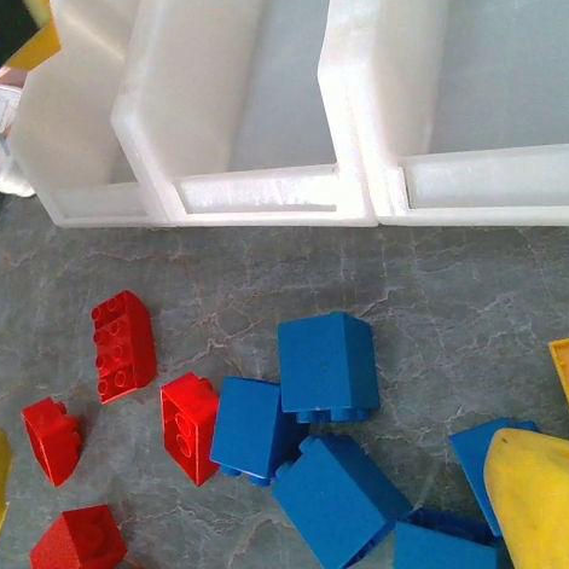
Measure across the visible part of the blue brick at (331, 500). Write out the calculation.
True size ~ 4.1 cm
Opposite edges: (299, 530), (373, 463)
Size in pixels = sqrt((373 - 299)**2 + (530 - 463)**2) = 100 px
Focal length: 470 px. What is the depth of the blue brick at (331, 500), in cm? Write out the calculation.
Distance = focal length * true size / size in pixels = 470 * 4.1 / 100 = 19.3 cm
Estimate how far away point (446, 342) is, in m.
0.198
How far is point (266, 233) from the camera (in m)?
0.267
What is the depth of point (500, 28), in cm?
21.3
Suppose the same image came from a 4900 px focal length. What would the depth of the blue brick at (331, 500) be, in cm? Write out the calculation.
Distance = focal length * true size / size in pixels = 4900 * 4.1 / 100 = 200.9 cm
